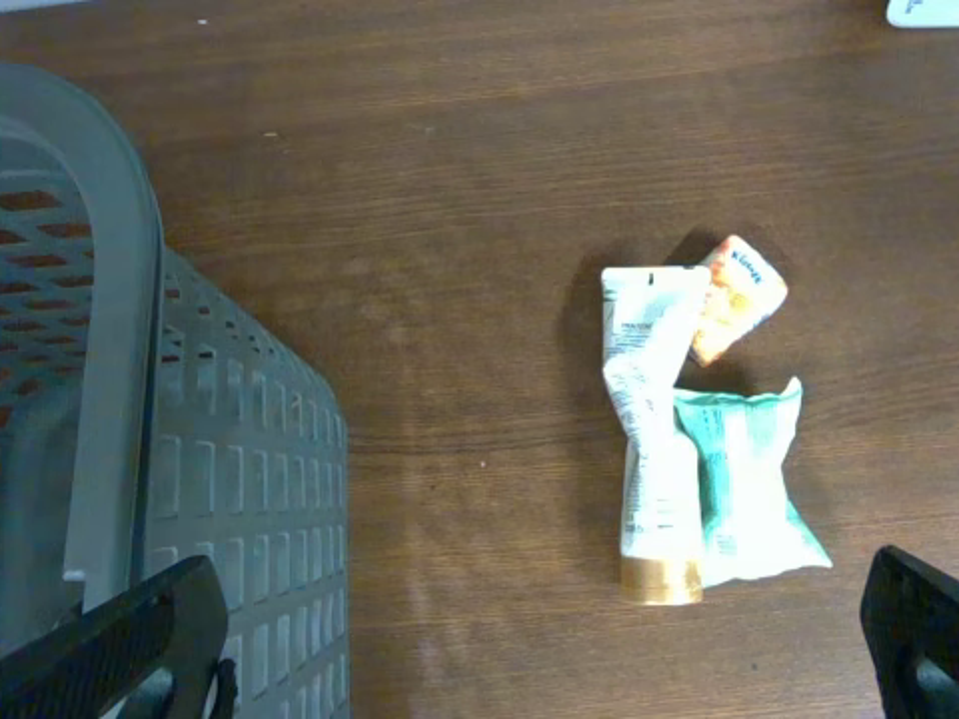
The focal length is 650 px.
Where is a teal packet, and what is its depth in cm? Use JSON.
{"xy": [760, 540], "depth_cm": 37.3}
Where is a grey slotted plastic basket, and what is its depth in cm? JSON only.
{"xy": [126, 430], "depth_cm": 16.5}
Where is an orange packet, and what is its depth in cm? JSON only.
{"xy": [748, 292], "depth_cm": 41.9}
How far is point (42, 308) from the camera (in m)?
0.330
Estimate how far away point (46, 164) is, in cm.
20.4
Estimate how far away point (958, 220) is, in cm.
44.4
